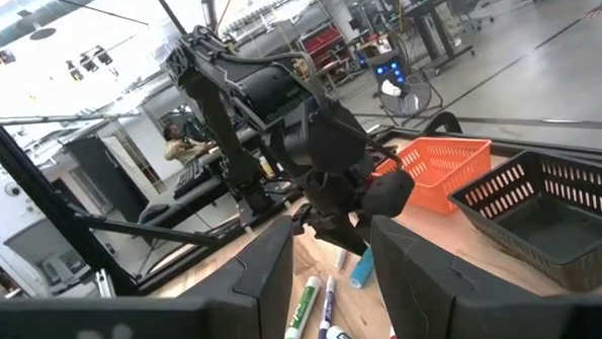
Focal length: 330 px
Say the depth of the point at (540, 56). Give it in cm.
Around 319.6 cm.
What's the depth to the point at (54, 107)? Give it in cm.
Around 359.1 cm.
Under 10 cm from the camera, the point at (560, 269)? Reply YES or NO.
NO.
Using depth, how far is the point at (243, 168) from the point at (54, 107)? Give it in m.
Around 3.936 m.
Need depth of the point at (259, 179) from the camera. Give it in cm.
Around 76.9 cm.
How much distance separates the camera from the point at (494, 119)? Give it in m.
Around 2.560 m.
